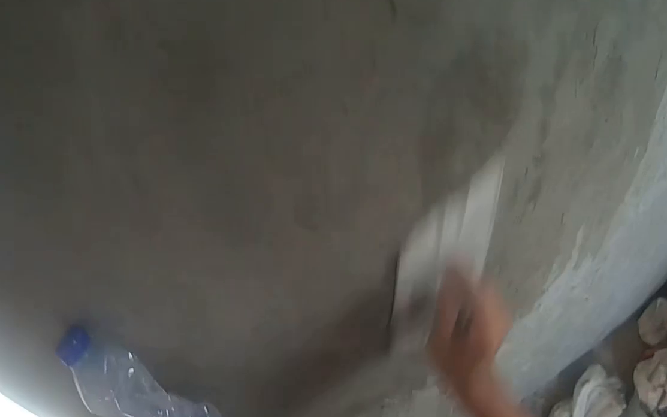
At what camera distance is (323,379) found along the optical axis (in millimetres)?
376

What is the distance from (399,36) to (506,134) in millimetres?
129

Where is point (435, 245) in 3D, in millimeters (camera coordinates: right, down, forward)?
(87, 31, 305)

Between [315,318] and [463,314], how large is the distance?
0.129 meters

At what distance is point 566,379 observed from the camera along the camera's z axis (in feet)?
3.749

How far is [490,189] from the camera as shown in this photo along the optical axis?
0.289 meters

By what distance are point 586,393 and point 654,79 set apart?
4.285ft

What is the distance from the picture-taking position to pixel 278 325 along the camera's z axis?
30.0cm

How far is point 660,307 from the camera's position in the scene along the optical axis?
117.3 centimetres

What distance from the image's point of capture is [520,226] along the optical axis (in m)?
0.349

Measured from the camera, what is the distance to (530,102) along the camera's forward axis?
0.822ft

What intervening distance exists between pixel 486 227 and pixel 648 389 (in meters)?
1.317

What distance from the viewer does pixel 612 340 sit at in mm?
1269

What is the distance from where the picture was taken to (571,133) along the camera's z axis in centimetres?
28.8

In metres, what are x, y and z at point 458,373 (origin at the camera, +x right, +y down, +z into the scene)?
(0.114, 0.155, 0.307)

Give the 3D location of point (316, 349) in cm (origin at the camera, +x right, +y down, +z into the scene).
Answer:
(-2.0, 13.4, 33.9)
